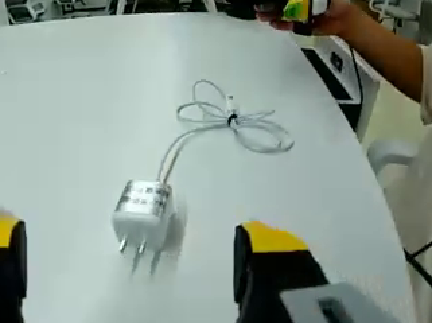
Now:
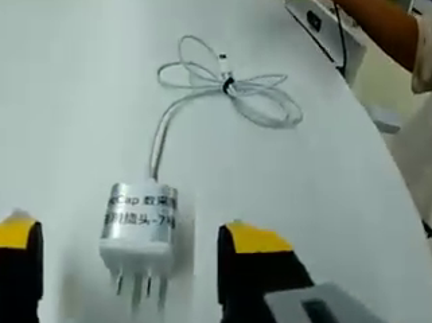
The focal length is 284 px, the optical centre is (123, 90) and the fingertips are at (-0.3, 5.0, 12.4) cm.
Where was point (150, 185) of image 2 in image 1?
[154, 183]
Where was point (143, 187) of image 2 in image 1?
[149, 183]
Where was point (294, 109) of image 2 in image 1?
[286, 138]
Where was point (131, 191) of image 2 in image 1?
[139, 185]
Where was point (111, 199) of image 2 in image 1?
[125, 189]
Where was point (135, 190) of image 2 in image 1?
[142, 184]
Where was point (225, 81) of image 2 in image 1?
[229, 116]
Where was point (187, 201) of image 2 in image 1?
[182, 203]
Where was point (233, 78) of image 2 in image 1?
[236, 114]
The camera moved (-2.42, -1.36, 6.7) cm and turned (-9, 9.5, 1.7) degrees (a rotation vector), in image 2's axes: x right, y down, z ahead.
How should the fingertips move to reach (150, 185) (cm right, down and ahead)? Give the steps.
In image 1: (154, 183)
Lens distortion: small
With the camera's turn undone = (154, 183) rotated by (9, -9.5, -1.7) degrees = (108, 135)
Disparity in y = 135 - 185 = -50 px
Pixels from centre = 135 - 90 = 45 px
Depth = (focal length * move down - pixels from centre * move ahead) / disparity = (284 * (-1.36) - 45 * 6.7) / (-50) = (-386.24 - 301.5) / (-50) = -687.74 / (-50) = 13.8 cm
Right of the camera ~ 1.3 cm
Down from the camera ~ 4.8 cm
Offset = (right, down, depth) - fingertips = (1.3, 4.8, 13.8) - (-0.3, 5.0, 12.4) = (1.6, -0.2, 1.4) cm
Between the fingers? maybe
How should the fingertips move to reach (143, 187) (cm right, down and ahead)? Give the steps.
In image 1: (149, 183)
Lens distortion: small
With the camera's turn undone = (149, 183) rotated by (9, -9.5, -1.7) degrees = (104, 135)
Disparity in y = 135 - 187 = -52 px
Pixels from centre = 135 - 90 = 45 px
Depth = (focal length * move down - pixels from centre * move ahead) / disparity = (284 * (-1.36) - 45 * 6.7) / (-52) = (-386.24 - 301.5) / (-52) = -687.74 / (-52) = 13.2 cm
Right of the camera ~ 1.0 cm
Down from the camera ~ 4.7 cm
Offset = (right, down, depth) - fingertips = (1.0, 4.7, 13.2) - (-0.3, 5.0, 12.4) = (1.3, -0.3, 0.8) cm
Between the fingers? maybe
